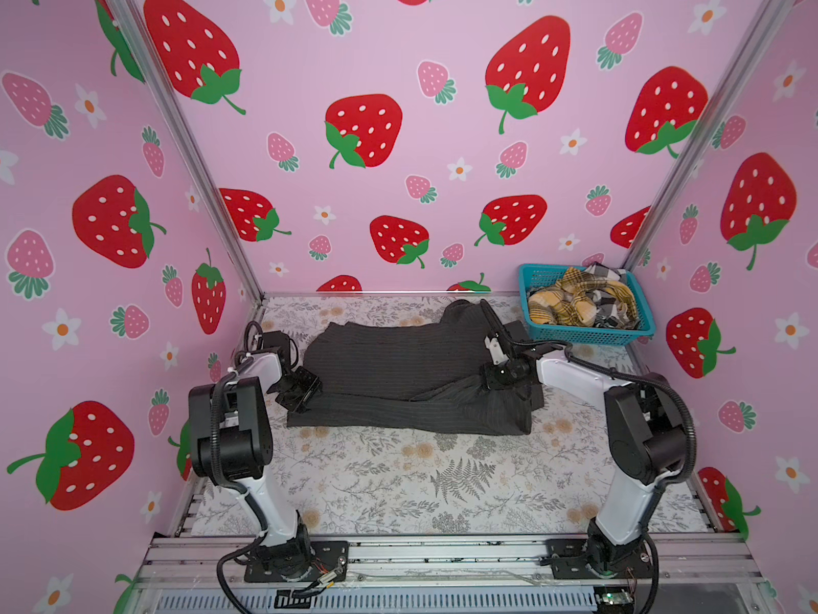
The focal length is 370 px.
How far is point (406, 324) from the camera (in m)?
1.16
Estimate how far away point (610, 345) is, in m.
1.09
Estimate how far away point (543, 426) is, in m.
0.95
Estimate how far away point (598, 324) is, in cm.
105.7
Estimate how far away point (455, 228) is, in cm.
108.8
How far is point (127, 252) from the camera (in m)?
0.71
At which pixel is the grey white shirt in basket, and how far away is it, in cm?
(609, 313), 100.7 cm
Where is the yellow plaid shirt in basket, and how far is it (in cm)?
(565, 303), 107.3 cm
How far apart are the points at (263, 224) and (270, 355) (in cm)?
52.8
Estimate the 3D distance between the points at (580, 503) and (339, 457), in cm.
55.6
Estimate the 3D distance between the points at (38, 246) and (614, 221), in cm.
125.7
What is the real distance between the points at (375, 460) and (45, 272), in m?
0.69
